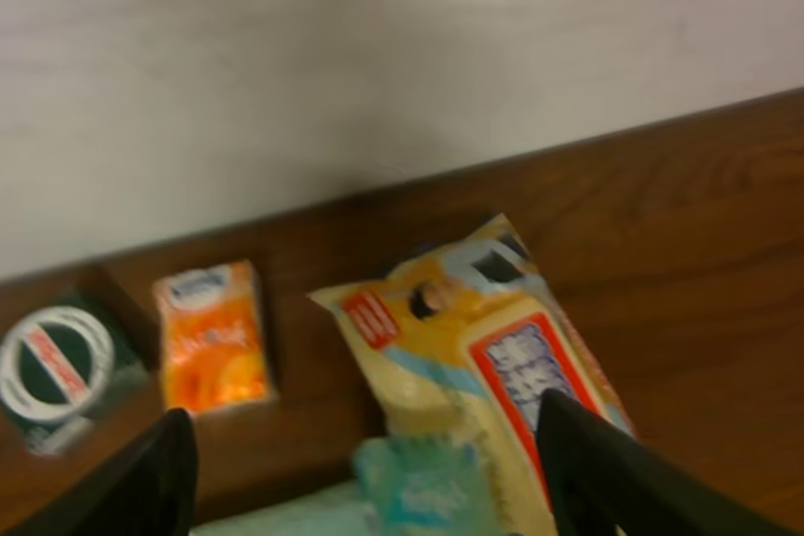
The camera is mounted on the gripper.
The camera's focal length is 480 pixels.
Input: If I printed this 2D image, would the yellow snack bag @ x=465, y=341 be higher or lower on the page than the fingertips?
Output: higher
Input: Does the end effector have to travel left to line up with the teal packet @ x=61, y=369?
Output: yes
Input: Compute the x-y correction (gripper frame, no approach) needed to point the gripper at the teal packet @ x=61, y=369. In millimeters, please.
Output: 146 mm left, then 76 mm down
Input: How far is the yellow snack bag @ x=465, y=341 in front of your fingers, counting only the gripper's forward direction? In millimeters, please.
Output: 115 mm
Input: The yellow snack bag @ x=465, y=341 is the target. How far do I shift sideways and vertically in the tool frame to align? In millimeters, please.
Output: 51 mm right, then 52 mm down
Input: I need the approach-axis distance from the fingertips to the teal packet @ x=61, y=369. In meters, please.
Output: 0.12 m
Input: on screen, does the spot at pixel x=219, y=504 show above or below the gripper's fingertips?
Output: below
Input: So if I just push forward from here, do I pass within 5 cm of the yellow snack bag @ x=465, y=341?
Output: no
